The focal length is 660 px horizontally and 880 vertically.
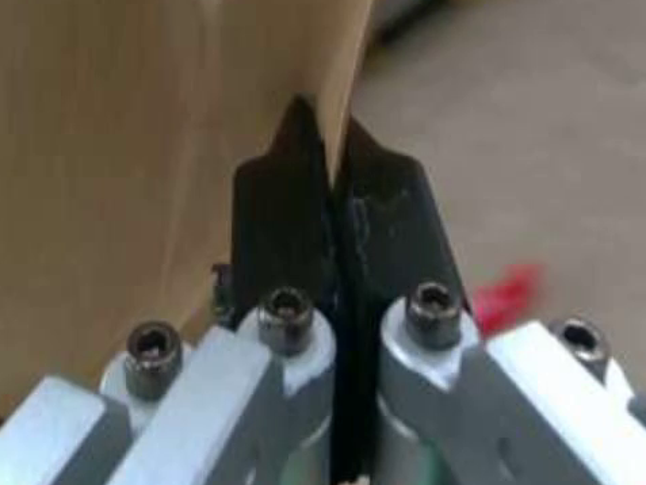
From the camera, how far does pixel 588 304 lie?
3.428ft

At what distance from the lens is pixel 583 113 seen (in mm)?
1426

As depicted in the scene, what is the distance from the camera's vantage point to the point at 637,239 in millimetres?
1082

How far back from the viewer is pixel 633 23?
1.57 m

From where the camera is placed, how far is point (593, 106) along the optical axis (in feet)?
4.67

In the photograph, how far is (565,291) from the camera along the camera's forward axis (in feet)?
3.58

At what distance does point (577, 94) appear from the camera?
1495 millimetres

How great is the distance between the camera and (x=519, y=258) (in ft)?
3.99

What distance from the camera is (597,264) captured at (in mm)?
1094
